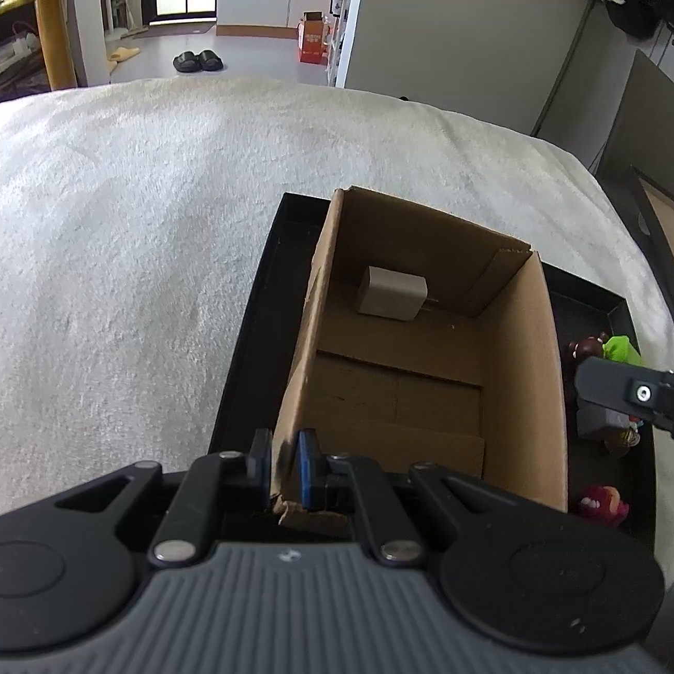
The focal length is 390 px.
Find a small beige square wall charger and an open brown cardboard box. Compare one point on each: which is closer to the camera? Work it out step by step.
Small beige square wall charger: pixel (391, 300), depth ≈ 28.3 cm
Open brown cardboard box: pixel (522, 373), depth ≈ 23.0 cm
Comparison: 23.0 < 28.3
Closer to the camera: open brown cardboard box
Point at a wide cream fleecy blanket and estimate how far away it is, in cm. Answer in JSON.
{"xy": [75, 290], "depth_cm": 30.3}
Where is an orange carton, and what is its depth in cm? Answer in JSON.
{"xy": [312, 44], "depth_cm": 162.0}
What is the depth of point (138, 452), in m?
0.241
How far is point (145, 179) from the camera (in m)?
0.392
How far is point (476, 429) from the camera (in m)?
0.266
